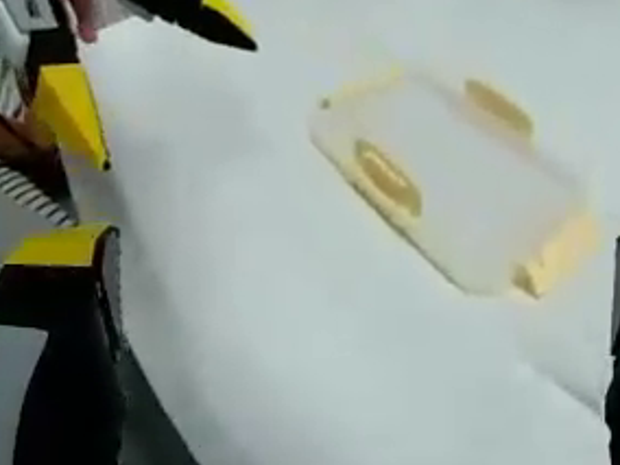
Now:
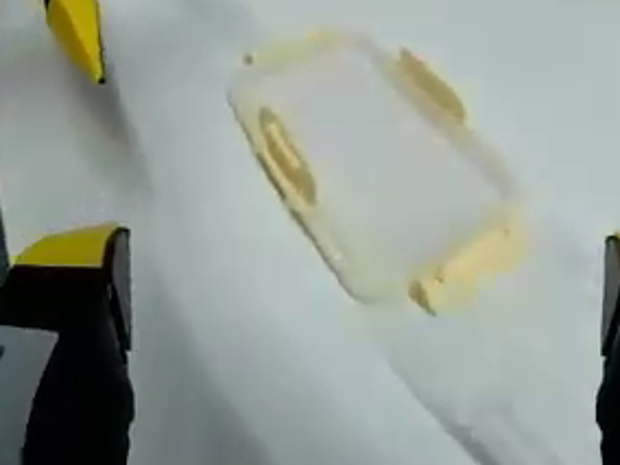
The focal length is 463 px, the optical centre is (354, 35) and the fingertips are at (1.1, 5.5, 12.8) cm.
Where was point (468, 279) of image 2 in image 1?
[564, 264]
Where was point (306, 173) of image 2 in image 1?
[413, 190]
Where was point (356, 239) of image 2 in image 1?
[459, 242]
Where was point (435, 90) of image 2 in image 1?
[503, 111]
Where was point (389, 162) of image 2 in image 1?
[472, 176]
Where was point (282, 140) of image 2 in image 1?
[385, 165]
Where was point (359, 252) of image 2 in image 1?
[462, 253]
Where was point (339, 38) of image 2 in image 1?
[403, 76]
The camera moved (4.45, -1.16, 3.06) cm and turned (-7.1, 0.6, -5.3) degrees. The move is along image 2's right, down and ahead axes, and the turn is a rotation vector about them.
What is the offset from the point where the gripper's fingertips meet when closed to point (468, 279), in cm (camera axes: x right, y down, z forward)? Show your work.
In image 1: (564, 264)
Lens distortion: too large to triangulate
Depth: about 19.6 cm
Right of the camera: about 5.4 cm
Down from the camera: about 11.8 cm
From the fingertips = (right, down, depth) - fingertips = (5.4, 11.8, 19.6) - (1.1, 5.5, 12.8) = (4.3, 6.3, 6.8) cm
Would the fingertips close on that exact spot? no
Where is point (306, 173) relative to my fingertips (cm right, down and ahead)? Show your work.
In image 1: (413, 190)
Lens distortion: small
With the camera's turn undone = (413, 190) rotated by (7.1, -0.6, 5.3) degrees = (395, 133)
Shift in x = 395 - 306 = 89 px
Pixels from centre = 395 - 354 = 41 px
Depth = (focal length * move right - pixels from centre * move ahead) / shift = (463 * 4.45 - 41 * 3.06) / 89 = (2060.35 - 125.46) / 89 = 1934.89 / 89 = 21.7 cm
Right of the camera: about -2.3 cm
Down from the camera: about 6.8 cm
From the fingertips = (right, down, depth) - fingertips = (-2.3, 6.8, 21.7) - (1.1, 5.5, 12.8) = (-3.4, 1.3, 8.9) cm
Would the fingertips close on that exact spot? no
